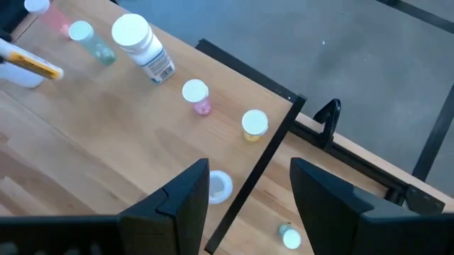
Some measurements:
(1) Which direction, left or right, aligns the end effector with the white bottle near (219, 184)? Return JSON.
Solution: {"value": "left"}
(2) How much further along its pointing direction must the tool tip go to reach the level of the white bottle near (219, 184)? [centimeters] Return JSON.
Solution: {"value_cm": 9.3}
